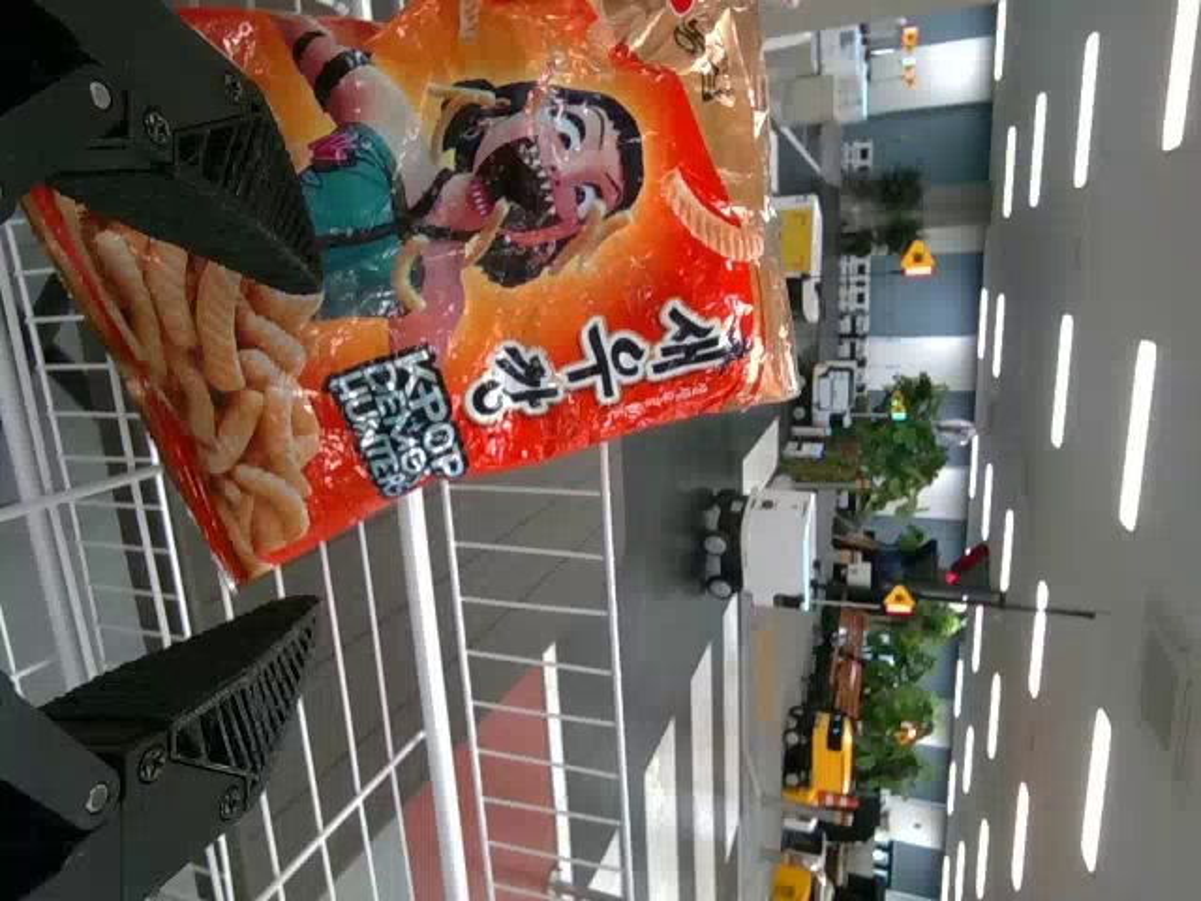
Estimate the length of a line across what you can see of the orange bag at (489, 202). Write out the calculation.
True size ≈ 20.5 cm
Edge pixels: (104, 332), (764, 111)
Size in the image = √((764 − 104)² + (332 − 111)²) = 696 px
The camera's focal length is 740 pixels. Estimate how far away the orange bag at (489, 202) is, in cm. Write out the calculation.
Distance from the camera = focal length × true size ÷ size in the image = 740 × 20.5 ÷ 696 = 21.8 cm
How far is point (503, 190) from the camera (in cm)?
20.4
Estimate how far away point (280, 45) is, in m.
0.192
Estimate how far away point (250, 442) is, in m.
0.213
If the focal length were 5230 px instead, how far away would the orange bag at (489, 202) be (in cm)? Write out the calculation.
Distance from the camera = focal length × true size ÷ size in the image = 5230 × 20.5 ÷ 696 = 154.0 cm
